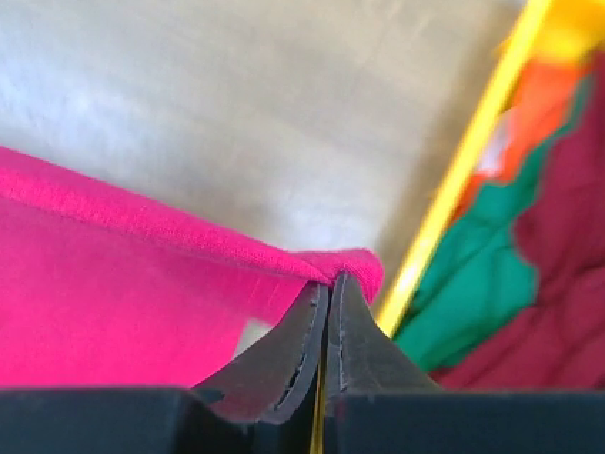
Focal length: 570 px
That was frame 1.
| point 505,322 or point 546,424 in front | Point 546,424. |
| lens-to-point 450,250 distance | 38.6 cm. |
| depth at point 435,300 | 38.6 cm. |
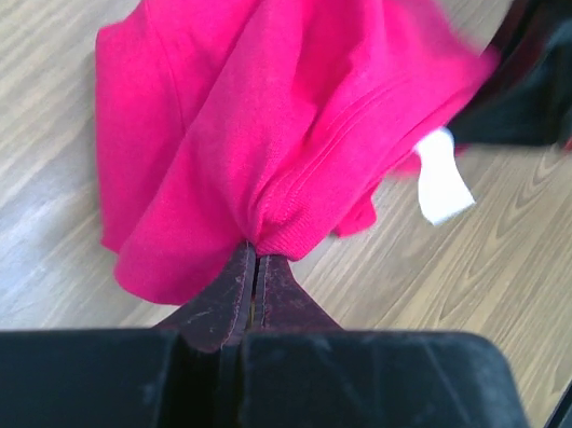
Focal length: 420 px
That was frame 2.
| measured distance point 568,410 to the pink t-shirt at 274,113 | 46.6 cm. |
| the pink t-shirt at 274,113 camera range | 14.5 cm. |
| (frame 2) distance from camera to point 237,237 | 14.5 cm. |
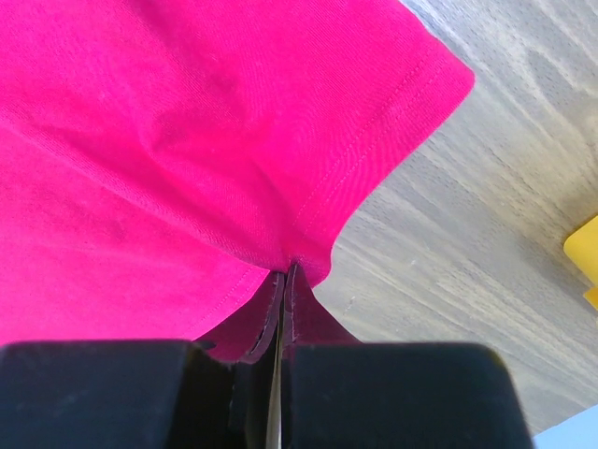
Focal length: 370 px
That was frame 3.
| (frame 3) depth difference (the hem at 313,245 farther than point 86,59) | 4.0 cm. |
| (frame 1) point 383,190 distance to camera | 42.3 cm. |
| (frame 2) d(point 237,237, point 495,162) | 30.3 cm. |
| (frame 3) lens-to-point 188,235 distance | 17.2 cm. |
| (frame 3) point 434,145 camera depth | 16.7 cm. |
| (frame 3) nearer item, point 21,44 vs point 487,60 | Point 21,44. |
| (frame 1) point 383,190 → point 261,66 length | 12.7 cm. |
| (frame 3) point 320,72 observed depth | 14.0 cm. |
